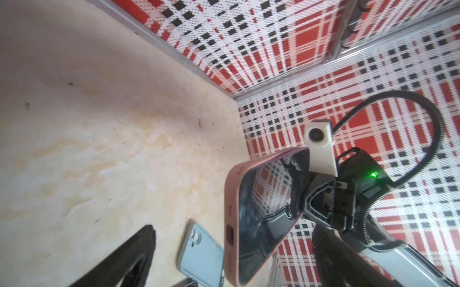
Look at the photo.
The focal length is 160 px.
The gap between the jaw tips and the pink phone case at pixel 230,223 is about 0.006 m.
